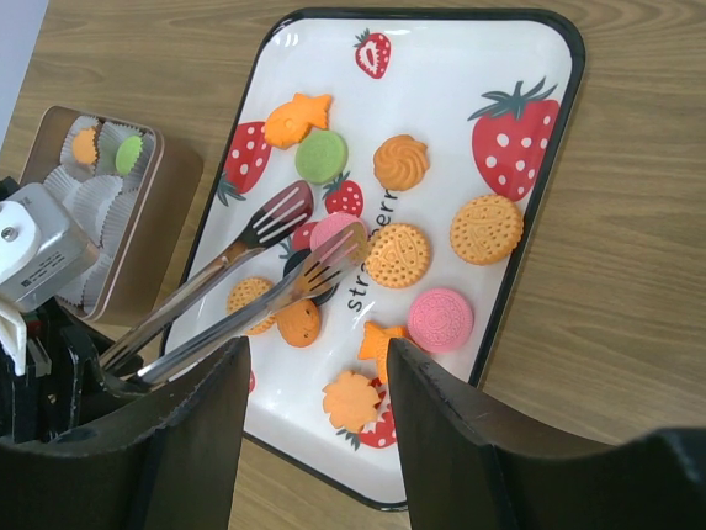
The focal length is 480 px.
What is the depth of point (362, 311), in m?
0.36
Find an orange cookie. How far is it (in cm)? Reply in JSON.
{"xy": [486, 234], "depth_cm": 30.9}
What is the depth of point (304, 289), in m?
0.34
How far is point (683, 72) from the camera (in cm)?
28.8
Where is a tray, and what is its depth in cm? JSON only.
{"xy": [450, 56], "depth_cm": 35.3}
